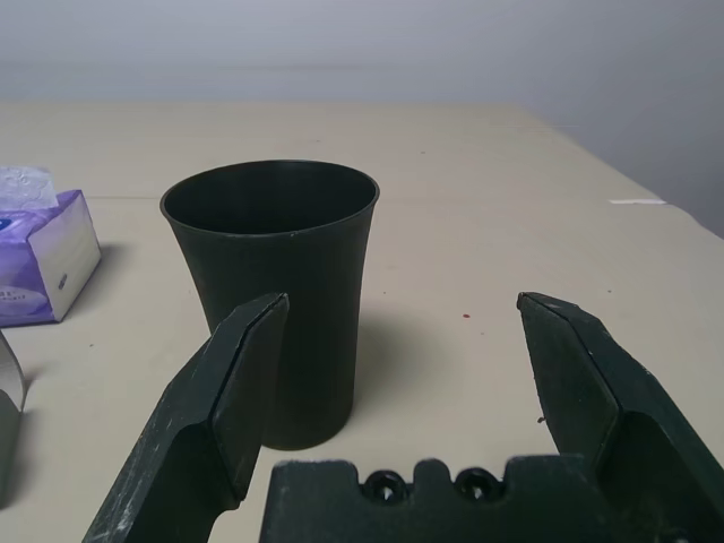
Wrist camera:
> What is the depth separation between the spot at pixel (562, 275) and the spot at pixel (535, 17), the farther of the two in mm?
643 mm
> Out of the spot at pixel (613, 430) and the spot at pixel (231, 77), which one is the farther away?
The spot at pixel (231, 77)
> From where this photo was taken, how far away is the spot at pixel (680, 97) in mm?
1124 mm
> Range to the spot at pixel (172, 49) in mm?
1001 mm
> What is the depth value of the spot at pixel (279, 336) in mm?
119 mm
